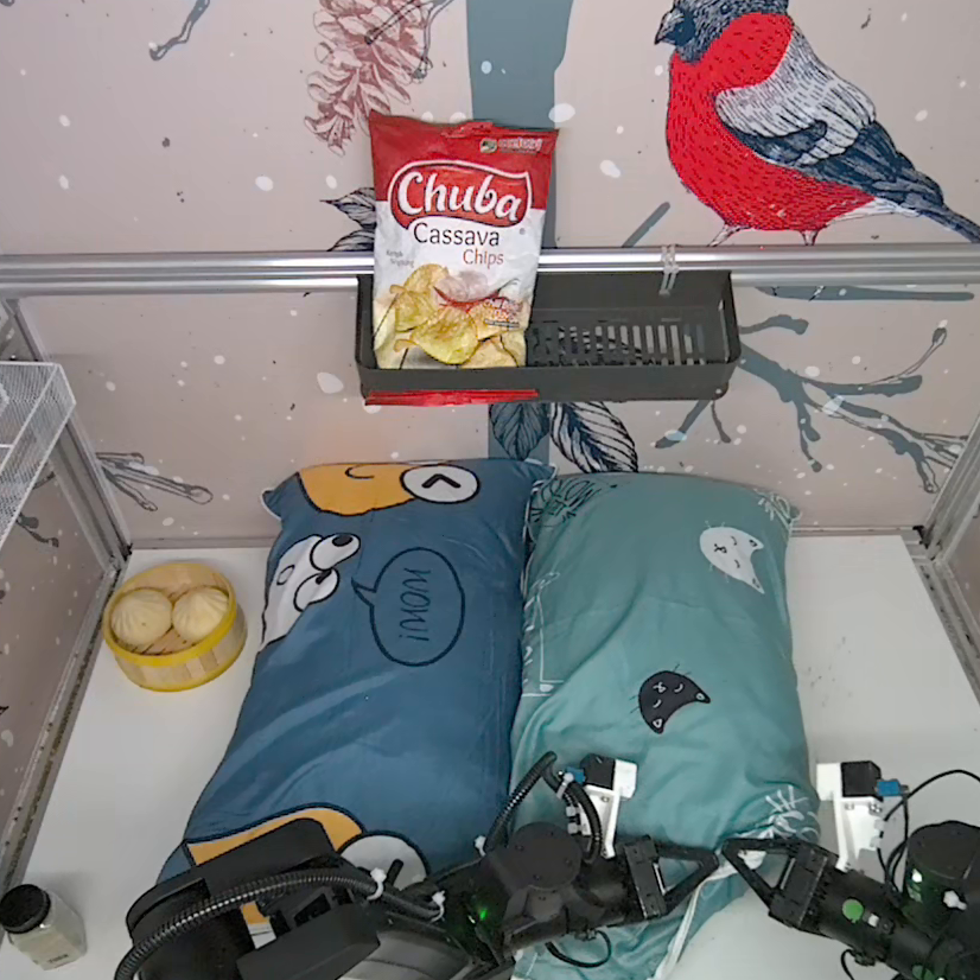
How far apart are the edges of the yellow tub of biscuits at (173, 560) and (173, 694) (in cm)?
18.5
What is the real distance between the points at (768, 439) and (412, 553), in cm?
51.6
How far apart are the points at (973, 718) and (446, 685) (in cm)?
65.5
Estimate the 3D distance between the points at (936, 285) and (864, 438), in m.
0.223
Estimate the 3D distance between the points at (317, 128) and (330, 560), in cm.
45.1
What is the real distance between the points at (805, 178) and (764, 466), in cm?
39.3
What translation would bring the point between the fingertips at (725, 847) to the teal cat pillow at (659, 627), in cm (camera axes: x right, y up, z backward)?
-3.1, 19.5, -13.8
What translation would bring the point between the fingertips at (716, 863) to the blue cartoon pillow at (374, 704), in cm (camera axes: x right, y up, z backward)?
-32.3, 13.1, -11.5
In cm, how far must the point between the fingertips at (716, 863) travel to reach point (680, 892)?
5.3
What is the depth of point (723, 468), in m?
1.206
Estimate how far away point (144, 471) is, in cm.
118.8
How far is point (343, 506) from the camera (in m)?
1.056
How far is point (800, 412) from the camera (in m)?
1.135
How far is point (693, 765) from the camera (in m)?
0.836
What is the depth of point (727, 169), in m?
0.907
